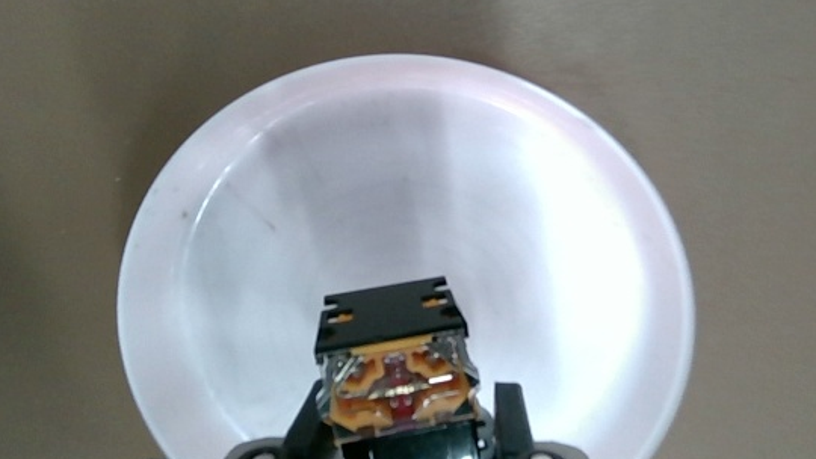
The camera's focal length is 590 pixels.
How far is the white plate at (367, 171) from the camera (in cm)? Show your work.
Real size ≈ 18.0 cm
Edge pixels: (121, 266), (686, 268)
Apparent size = √((686 − 121)² + (268 − 266)²) = 565 px
Distance = focal length × real size ÷ apparent size = 590 × 18.0 ÷ 565 = 18.8 cm
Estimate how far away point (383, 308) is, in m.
0.137
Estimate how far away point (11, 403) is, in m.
0.213
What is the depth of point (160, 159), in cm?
19.0
